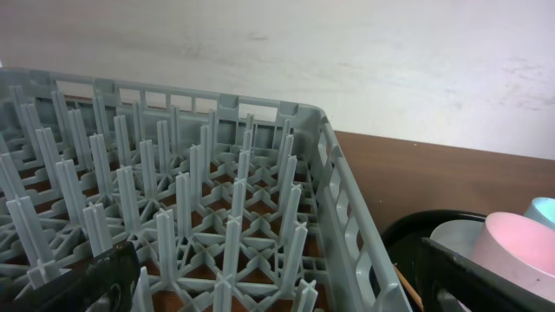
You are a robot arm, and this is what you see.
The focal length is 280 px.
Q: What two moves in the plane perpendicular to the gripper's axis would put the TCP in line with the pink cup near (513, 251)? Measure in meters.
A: 0.225 meters to the right and 0.126 meters down
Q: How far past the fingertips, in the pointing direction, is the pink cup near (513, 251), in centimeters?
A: 12.8 centimeters
